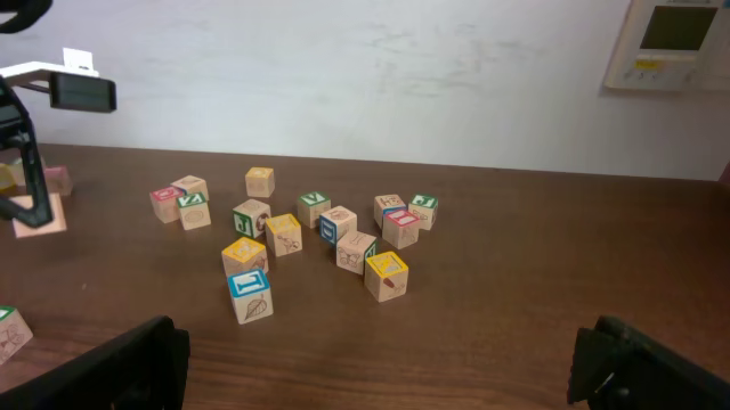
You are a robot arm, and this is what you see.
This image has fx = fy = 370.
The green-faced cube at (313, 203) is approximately 3.6 cm in width.
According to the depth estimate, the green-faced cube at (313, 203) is 43.3 cm from the camera.
